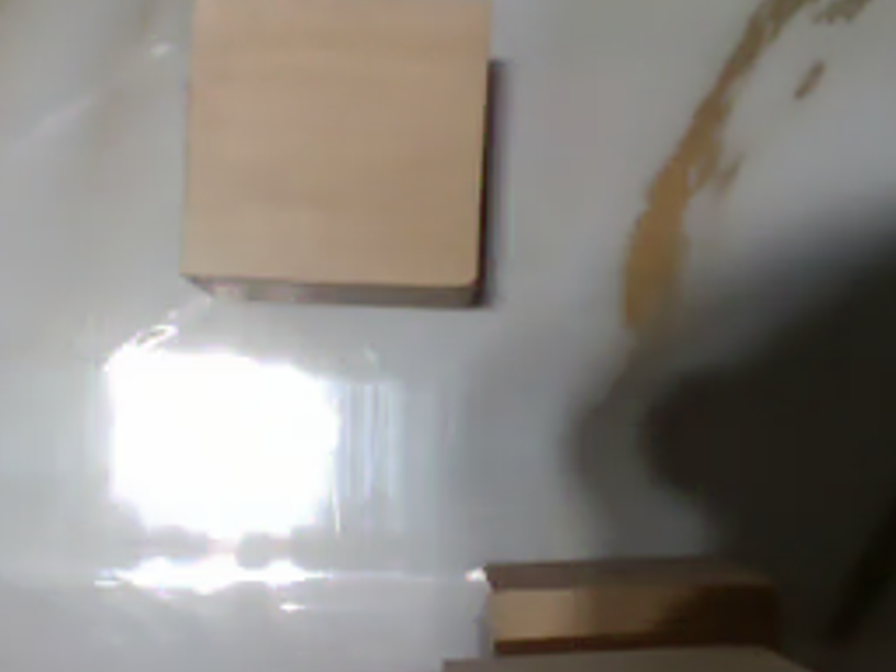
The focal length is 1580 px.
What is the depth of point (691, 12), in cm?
31.1
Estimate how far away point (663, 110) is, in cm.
31.1
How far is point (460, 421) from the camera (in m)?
0.312
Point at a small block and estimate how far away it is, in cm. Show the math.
Location: (582, 603)
Edge pixels: (488, 607), (778, 607)
Apparent span = 778 - 488 = 290 px
True span ≈ 4.7 cm
Depth = focal length * true span / apparent span = 1580 * 4.7 / 290 = 25.6 cm
